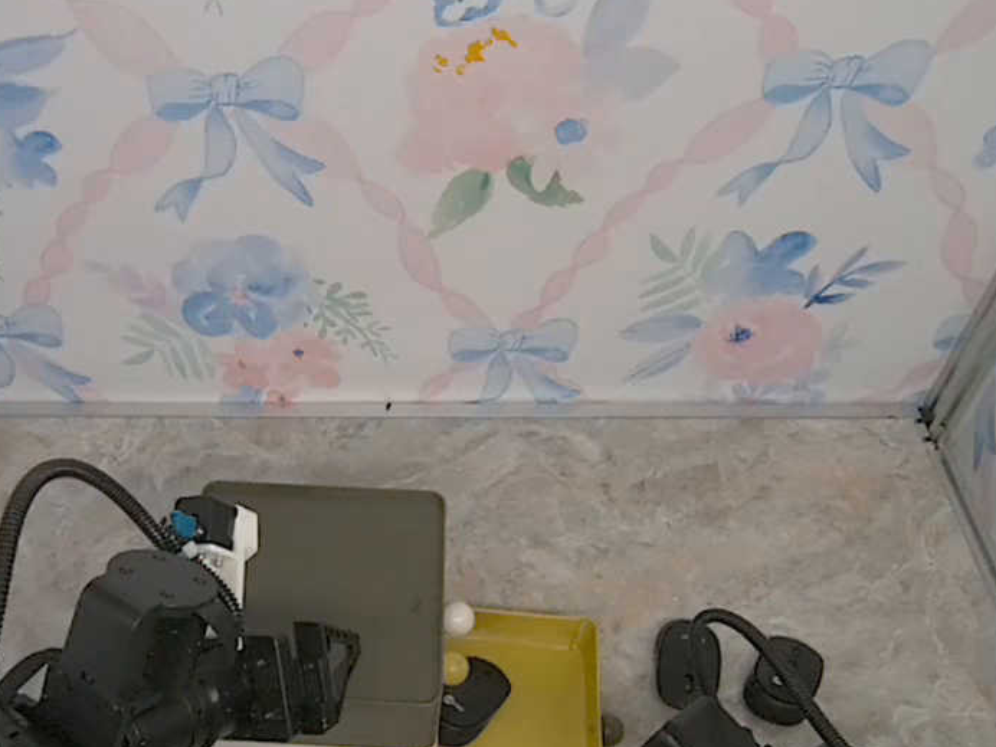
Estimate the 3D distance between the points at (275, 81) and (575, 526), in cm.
53.1
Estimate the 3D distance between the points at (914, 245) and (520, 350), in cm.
41.6
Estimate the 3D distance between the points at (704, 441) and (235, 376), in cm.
54.1
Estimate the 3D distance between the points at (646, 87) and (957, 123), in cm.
30.1
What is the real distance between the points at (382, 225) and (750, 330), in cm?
43.4
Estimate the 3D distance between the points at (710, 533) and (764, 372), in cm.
23.4
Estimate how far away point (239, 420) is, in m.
1.24
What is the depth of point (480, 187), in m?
1.06
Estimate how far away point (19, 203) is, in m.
1.06
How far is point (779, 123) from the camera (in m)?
1.01
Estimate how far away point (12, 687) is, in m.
0.55
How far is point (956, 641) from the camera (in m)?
1.05
